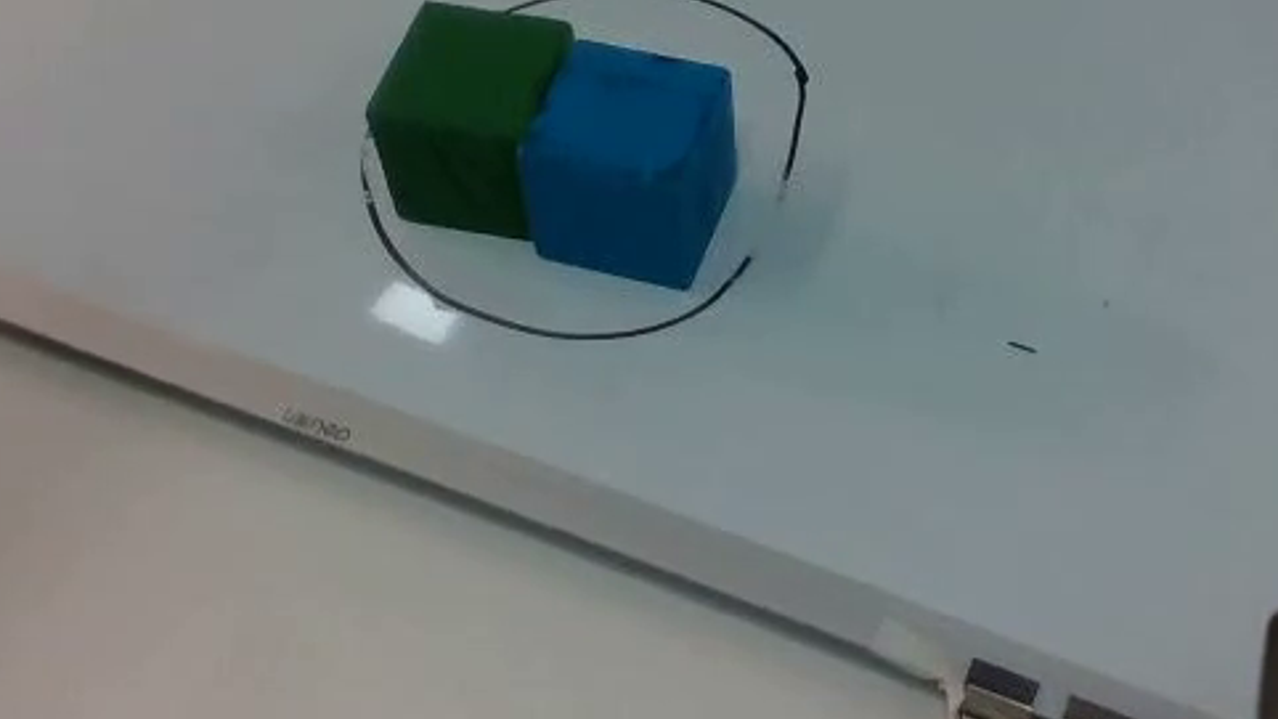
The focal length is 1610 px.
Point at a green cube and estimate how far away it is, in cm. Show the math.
Pixel: (460, 94)
Opposite edges: (435, 224), (484, 12)
Apparent span = sqrt((484 - 435)**2 + (224 - 12)**2) = 218 px
Real span ~ 6.7 cm
Distance = focal length * real span / apparent span = 1610 * 6.7 / 218 = 49.5 cm
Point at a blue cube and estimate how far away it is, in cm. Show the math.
Pixel: (632, 160)
Opposite edges: (603, 272), (653, 55)
Apparent span = sqrt((653 - 603)**2 + (272 - 55)**2) = 223 px
Real span ~ 6.7 cm
Distance = focal length * real span / apparent span = 1610 * 6.7 / 223 = 48.4 cm
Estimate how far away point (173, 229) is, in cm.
51.4
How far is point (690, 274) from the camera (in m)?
0.491
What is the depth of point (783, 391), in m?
0.467
